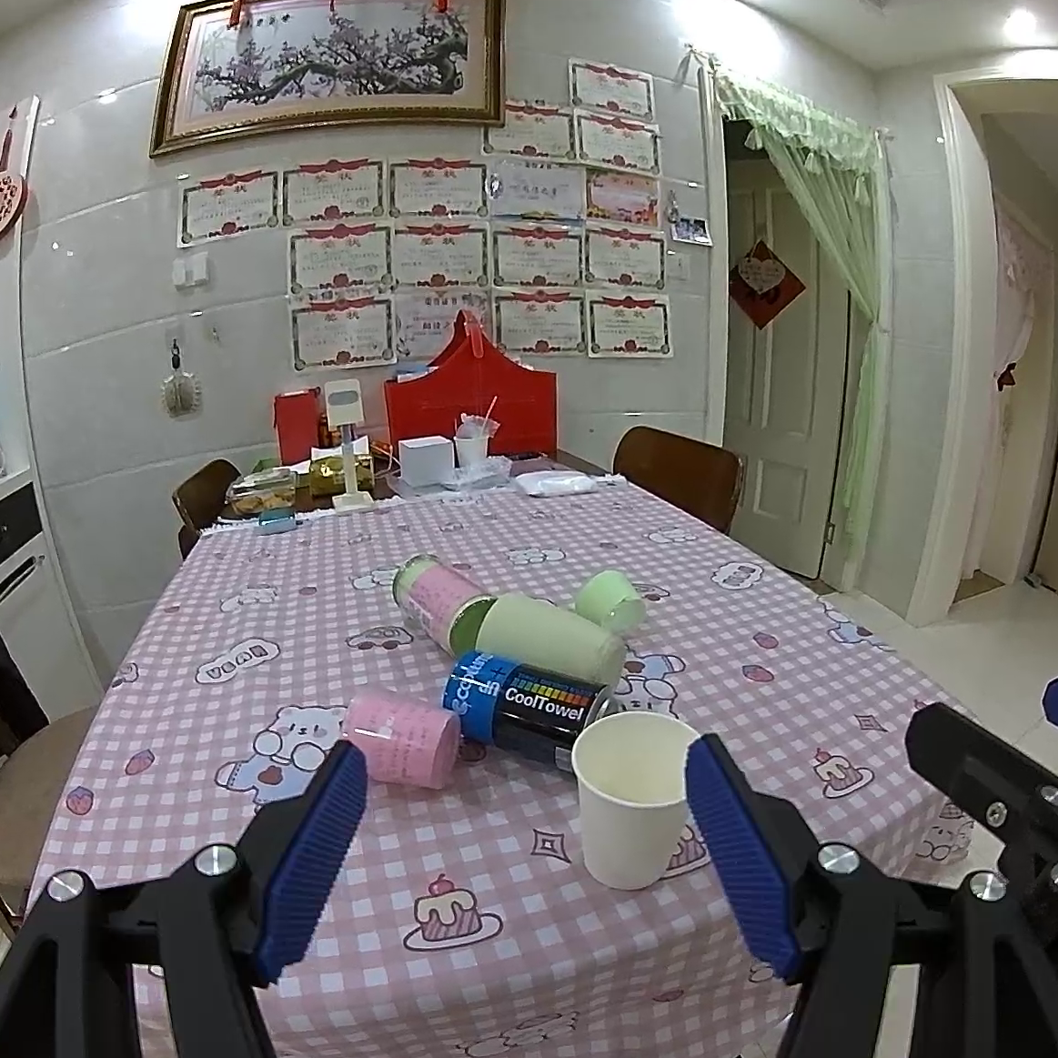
Identify whichever of the counter seen at <518, 995> and the pink cup seen at <403, 740> lies farther from the camera. Tell me briefly.
The pink cup, I'd say.
Let's figure out how wide the pink cup seen at <403, 740> is. Tell me briefly.
Probably around 8.0 cm.
Along the viewing direction, how far away is the blue can seen at <525, 708>? Tell me briefly.
Roughly 36.8 cm from the viewpoint.
